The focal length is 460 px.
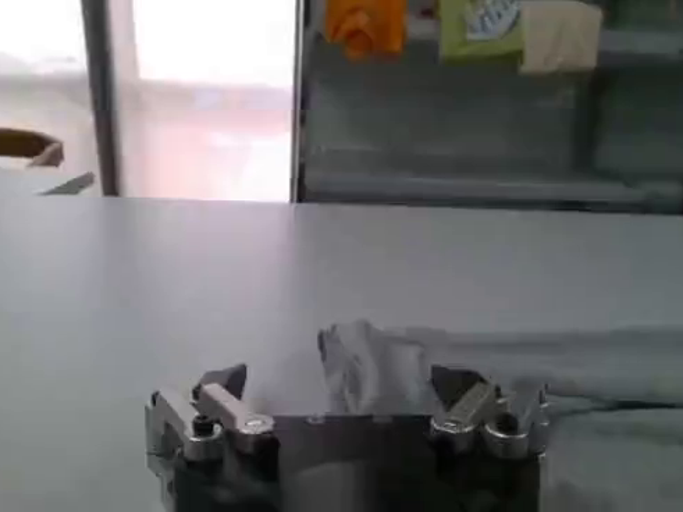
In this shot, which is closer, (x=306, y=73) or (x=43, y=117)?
(x=306, y=73)

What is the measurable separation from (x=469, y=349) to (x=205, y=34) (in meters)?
1.570

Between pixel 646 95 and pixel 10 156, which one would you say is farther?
pixel 10 156

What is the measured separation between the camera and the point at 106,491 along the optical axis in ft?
0.559

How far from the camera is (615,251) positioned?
508 mm

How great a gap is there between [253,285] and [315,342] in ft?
0.313

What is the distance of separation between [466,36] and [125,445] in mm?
1107

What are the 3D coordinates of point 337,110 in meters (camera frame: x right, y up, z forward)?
(-0.015, 0.454, 1.442)

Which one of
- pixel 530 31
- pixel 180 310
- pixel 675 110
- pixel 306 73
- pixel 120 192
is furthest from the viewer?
pixel 120 192

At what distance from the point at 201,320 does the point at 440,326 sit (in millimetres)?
161

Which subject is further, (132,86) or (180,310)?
(132,86)

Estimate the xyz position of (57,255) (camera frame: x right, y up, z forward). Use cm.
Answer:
(-25.3, 0.1, 39.1)

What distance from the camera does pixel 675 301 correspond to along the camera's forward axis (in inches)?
15.30

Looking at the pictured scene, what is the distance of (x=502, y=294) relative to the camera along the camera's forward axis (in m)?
0.375

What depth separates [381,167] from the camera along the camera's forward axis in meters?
1.262

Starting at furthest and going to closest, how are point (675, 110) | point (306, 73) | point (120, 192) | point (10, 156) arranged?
point (120, 192) > point (10, 156) > point (675, 110) > point (306, 73)

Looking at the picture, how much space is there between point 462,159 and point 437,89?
230 mm

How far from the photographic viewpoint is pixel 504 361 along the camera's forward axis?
0.859ft

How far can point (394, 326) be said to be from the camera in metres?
0.308

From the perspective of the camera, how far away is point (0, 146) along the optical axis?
57.60 inches

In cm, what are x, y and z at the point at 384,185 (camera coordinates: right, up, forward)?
(10.5, 17.4, 115.5)

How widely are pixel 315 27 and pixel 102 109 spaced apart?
3.102 ft

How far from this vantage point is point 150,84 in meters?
1.569
